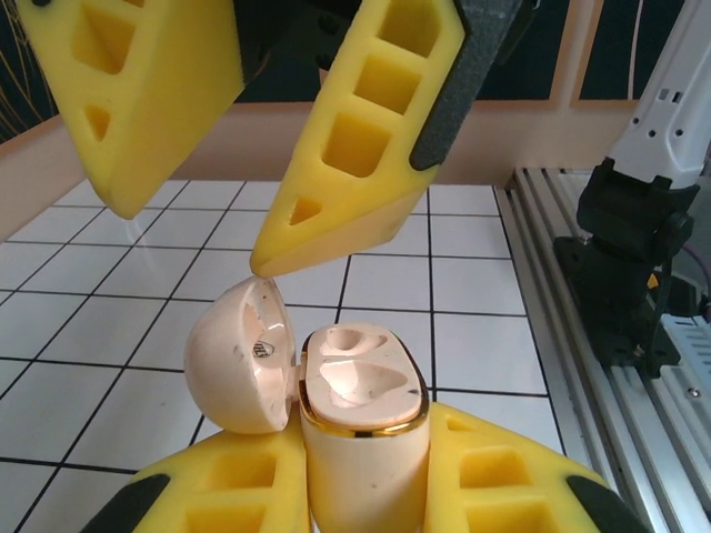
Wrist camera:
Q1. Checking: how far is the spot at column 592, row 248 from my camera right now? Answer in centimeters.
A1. 45.0cm.

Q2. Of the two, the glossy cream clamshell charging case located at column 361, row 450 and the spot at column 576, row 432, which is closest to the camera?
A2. The glossy cream clamshell charging case located at column 361, row 450.

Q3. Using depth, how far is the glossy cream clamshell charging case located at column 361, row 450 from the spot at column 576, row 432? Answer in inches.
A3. 14.0in.

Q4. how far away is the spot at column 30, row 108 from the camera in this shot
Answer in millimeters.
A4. 659mm.

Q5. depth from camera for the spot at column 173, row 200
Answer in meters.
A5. 0.696m.

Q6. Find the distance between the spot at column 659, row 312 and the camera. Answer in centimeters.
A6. 41.5cm.

